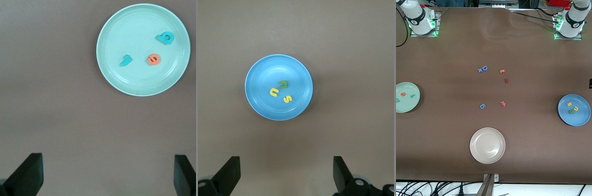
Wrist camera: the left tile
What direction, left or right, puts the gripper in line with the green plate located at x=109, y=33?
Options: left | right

left

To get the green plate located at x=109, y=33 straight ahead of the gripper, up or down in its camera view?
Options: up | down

up

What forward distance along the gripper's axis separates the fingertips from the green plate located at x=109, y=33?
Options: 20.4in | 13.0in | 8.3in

13.0in

